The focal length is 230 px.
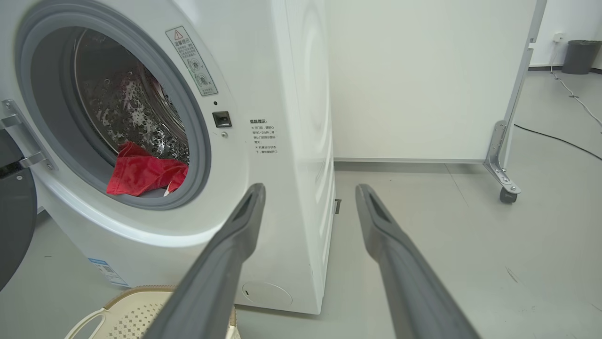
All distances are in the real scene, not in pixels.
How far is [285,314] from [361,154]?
0.656m

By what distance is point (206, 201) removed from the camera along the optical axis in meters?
0.402

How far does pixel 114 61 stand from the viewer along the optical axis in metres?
0.533

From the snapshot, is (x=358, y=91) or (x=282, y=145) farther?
(x=358, y=91)

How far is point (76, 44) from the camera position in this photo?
37.5cm

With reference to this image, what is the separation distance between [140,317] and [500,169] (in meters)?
1.186

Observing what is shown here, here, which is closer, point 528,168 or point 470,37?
point 470,37

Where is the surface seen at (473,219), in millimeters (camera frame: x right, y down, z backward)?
(560, 107, -743)

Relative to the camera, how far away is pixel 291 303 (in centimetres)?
51.8

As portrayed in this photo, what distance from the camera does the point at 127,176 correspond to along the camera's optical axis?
469mm

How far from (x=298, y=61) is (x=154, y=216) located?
0.393m

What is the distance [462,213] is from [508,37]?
0.537 m

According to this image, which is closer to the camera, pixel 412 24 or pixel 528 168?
pixel 412 24

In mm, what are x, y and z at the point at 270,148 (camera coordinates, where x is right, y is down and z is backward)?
(-40, -50, -303)

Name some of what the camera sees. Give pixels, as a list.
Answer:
- white wall (571,19)
- black cable (555,138)
- dark bin (580,57)

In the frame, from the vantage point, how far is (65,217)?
0.494m

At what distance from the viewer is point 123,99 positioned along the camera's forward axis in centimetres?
57.9

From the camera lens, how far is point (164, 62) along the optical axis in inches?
11.09
